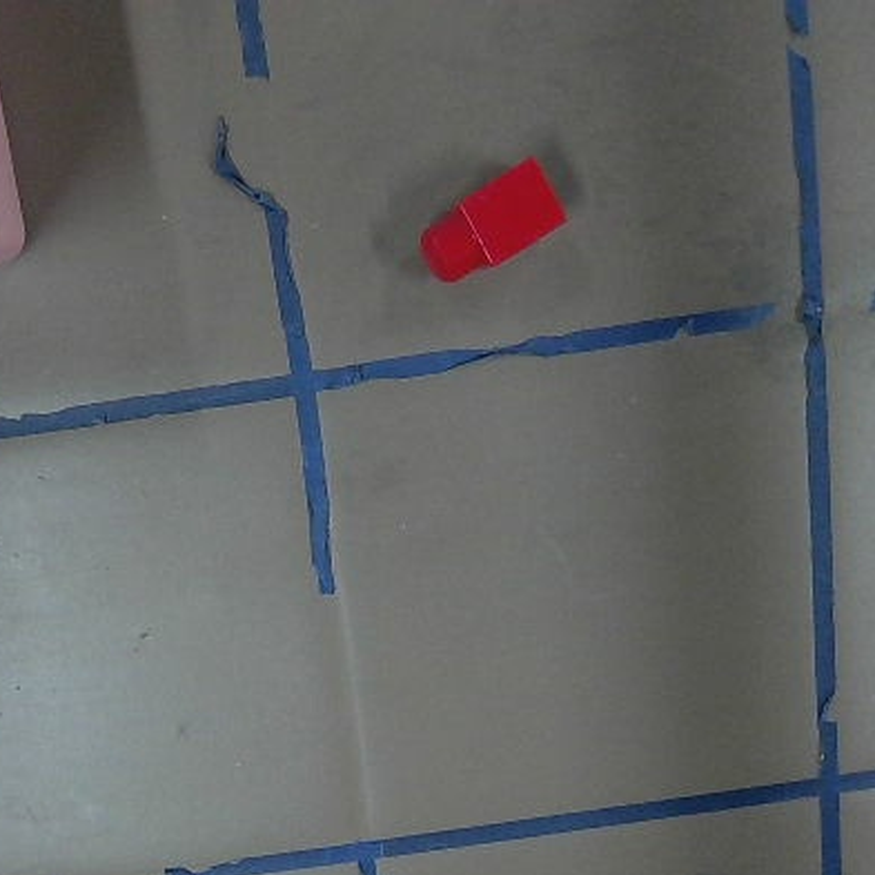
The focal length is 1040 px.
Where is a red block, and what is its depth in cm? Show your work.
Pixel: (495, 219)
Edge pixels: (429, 265), (553, 187)
Apparent span = sqrt((553 - 429)^2 + (265 - 187)^2) = 146 px
True span: about 6.0 cm
Distance from the camera = focal length * true span / apparent span = 1040 * 6.0 / 146 = 42.7 cm
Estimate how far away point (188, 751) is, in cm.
51.7
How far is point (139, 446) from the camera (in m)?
0.485
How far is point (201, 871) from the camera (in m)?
0.530
